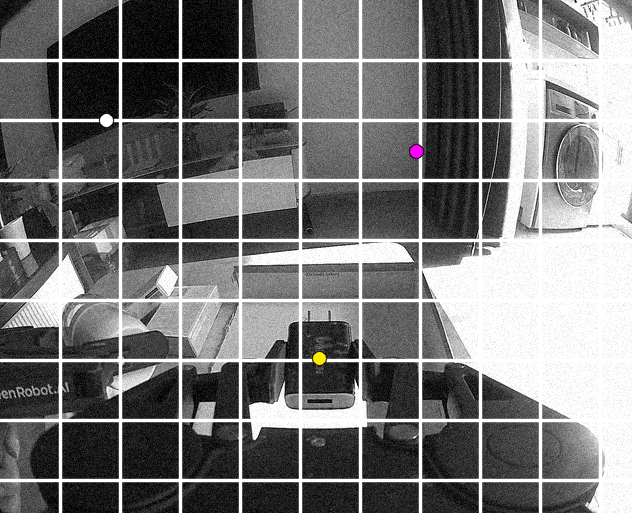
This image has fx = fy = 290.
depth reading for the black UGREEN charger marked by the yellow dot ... 11.5 centimetres
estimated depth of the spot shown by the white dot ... 114.7 centimetres
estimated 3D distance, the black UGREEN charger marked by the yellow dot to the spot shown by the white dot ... 181.1 centimetres
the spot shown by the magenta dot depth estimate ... 144.9 centimetres
